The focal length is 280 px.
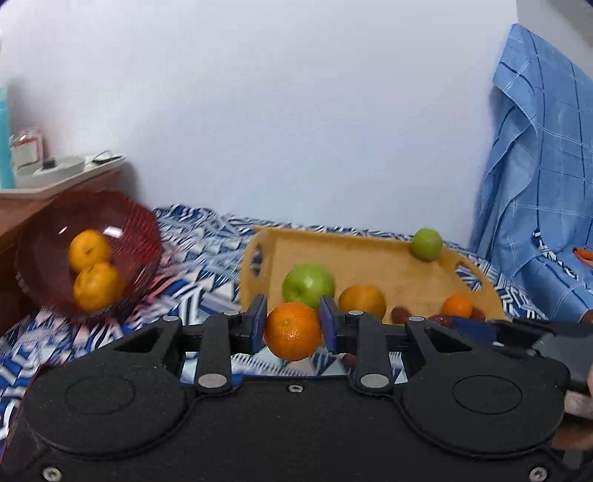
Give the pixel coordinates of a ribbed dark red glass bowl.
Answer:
(141, 230)

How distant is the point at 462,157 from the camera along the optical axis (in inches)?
24.02

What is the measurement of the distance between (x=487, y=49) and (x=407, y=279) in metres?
0.666

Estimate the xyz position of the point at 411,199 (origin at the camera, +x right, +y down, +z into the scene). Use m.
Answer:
(0.294, -0.087, 0.653)

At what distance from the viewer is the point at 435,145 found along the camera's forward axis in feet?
1.964

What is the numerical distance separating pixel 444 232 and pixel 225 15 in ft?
2.582

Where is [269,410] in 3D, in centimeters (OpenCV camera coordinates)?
(-0.6, 3.8, 5.1)

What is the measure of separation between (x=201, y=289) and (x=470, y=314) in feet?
1.131

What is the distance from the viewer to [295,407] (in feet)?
0.172

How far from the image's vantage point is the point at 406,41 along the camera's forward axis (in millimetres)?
494

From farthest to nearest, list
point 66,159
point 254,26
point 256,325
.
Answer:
point 254,26 > point 66,159 > point 256,325

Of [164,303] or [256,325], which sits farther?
[164,303]

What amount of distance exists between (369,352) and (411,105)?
25.29 inches

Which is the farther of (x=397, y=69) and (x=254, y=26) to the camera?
(x=397, y=69)

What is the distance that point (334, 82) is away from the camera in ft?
1.771

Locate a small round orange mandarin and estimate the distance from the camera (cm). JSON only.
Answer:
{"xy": [293, 331], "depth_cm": 12.8}

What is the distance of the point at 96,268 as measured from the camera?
26.3 cm

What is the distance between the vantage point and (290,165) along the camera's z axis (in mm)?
612

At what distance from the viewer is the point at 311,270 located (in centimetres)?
28.6
